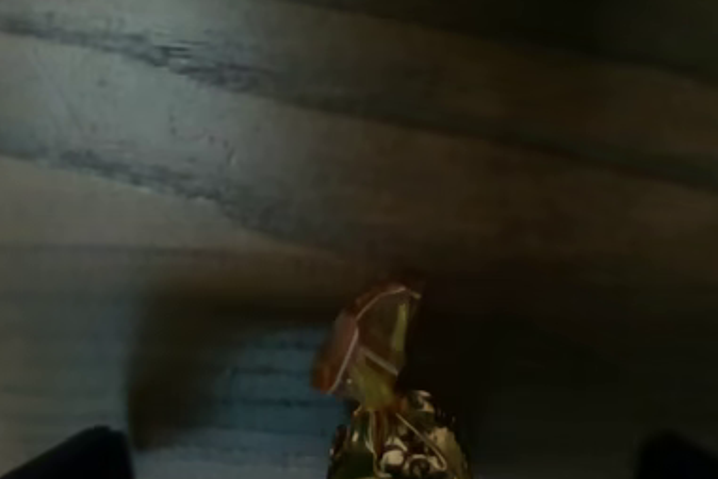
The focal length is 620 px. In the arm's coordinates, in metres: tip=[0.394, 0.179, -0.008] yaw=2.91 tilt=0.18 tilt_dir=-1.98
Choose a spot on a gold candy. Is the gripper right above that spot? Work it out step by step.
Gold candy: pixel (396, 453)
Spot straight below the gripper: (393, 414)
Error right in the image ≈ 0.000 m
Error up in the image ≈ 0.004 m
Image right, in the arm's axes = (cos(yaw), sin(yaw)) = (cos(2.91), sin(2.91)) = (-0.973, 0.230)
Image up, in the arm's axes = (-sin(yaw), cos(yaw)) = (-0.230, -0.973)
Move = error right * image right + error up * image up = 0.000 * (-0.973, 0.230) + 0.004 * (-0.230, -0.973) = (-0.001, -0.004) m
Goal = tip + move = (0.394, 0.179) + (-0.001, -0.004) = (0.393, 0.175) m
Distance to move = sqrt((-0.001)^2 + (-0.004)^2) = 0.004 m
Lined up (within 0.02 m)? 0.004 < 0.02, so yes
